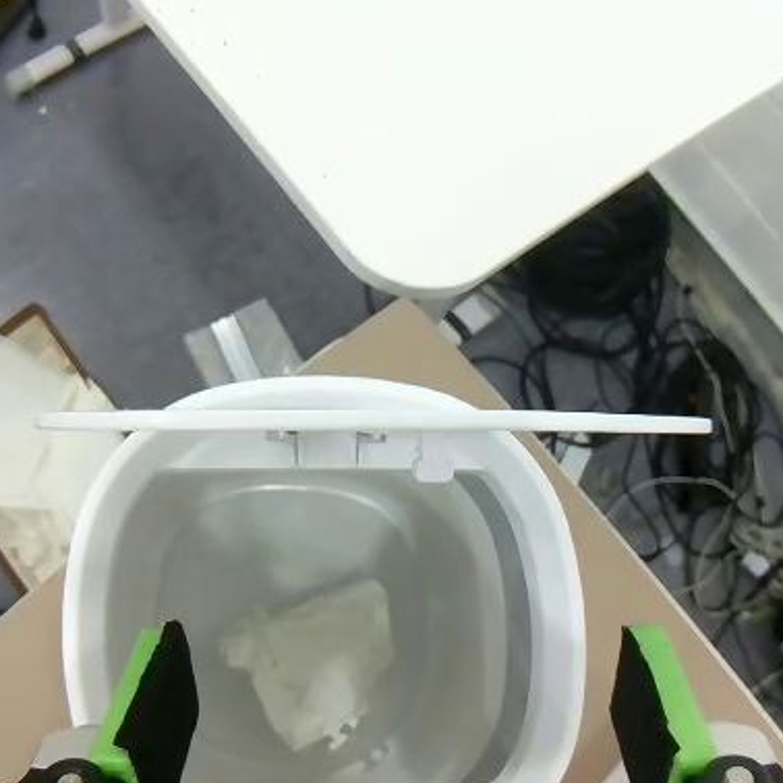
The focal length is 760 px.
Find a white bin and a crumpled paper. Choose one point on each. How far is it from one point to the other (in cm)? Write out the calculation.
White bin: at (104, 554), depth ≈ 17.3 cm
Crumpled paper: at (309, 659), depth ≈ 29.1 cm
Difference across the image ≈ 7.0 cm
Depth difference = 29.1 - 17.3 = 11.8 cm
Total distance = √(difference across the image² + depth difference²) = √(7.0² + 11.8²) = 13.7 cm
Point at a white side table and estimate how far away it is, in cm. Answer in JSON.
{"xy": [446, 61], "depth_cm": 39.9}
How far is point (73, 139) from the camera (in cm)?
124.5
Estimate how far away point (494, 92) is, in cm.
40.1
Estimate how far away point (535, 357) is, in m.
1.340
